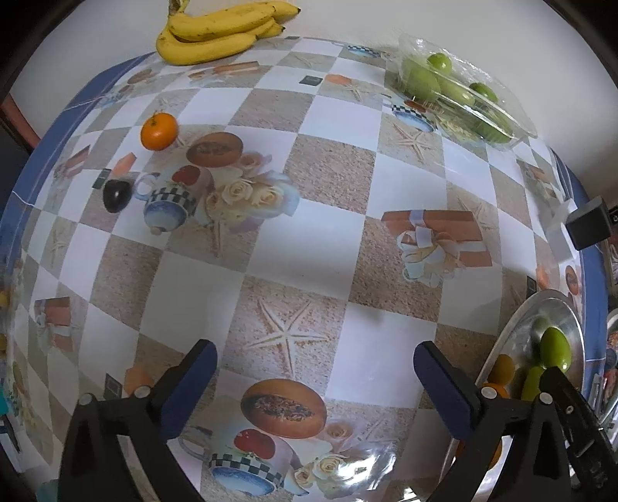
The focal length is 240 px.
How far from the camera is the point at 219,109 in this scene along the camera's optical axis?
0.587ft

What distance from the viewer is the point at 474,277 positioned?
15.7 centimetres

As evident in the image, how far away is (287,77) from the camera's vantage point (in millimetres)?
196

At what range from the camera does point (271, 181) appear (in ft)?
0.53

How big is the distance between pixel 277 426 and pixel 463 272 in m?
0.17

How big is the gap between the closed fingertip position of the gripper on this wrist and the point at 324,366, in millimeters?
24

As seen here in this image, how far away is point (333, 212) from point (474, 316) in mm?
133

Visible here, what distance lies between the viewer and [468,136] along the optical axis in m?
0.20

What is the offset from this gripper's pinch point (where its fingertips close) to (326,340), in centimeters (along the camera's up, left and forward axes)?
(-0.7, -0.8, 1.0)

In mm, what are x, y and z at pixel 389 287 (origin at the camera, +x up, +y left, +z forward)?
(-10, -50, 150)

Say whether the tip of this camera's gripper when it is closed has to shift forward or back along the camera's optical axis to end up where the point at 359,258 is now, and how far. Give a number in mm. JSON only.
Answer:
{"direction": "forward", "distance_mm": 23}

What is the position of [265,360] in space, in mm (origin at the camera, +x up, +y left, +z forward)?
(-53, 29, 135)

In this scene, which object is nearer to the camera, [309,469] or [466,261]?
[309,469]

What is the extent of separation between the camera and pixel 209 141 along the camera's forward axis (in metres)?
0.17

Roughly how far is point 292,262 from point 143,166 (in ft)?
0.56

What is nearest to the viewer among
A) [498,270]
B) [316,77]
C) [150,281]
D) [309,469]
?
[309,469]

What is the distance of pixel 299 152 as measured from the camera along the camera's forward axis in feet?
0.56

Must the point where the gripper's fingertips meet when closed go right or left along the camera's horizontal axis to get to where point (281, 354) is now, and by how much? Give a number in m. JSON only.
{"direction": "left", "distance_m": 0.019}

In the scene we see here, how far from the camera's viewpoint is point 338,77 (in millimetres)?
202

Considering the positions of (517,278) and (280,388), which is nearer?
(280,388)

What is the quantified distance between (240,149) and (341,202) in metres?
0.09

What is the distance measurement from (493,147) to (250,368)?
0.34m

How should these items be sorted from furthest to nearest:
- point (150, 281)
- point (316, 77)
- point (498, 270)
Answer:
point (316, 77) → point (498, 270) → point (150, 281)

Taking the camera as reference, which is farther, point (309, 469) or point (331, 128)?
point (331, 128)

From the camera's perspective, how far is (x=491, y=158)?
7.61 inches

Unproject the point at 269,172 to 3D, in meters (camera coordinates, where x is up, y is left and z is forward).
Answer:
(0.074, 0.032, 0.164)

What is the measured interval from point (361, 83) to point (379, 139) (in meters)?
0.10
